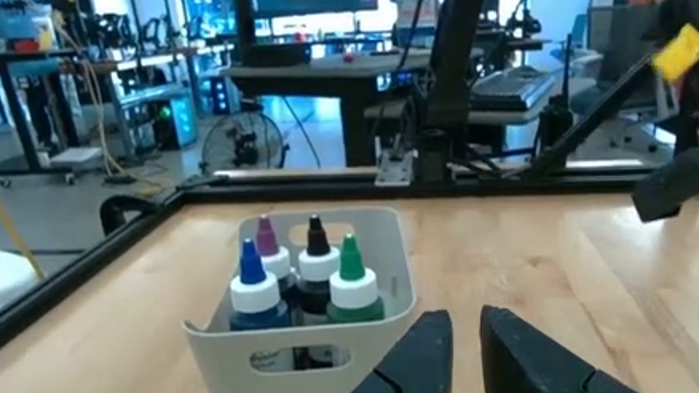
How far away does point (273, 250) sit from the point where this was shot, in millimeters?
338 mm.
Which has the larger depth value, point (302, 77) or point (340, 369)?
Point (302, 77).
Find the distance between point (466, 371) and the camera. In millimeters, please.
361 mm.
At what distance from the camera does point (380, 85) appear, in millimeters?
1104 mm.
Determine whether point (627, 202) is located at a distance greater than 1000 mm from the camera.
No.
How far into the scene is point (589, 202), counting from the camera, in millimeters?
668 mm.
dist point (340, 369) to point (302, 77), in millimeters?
984 mm.
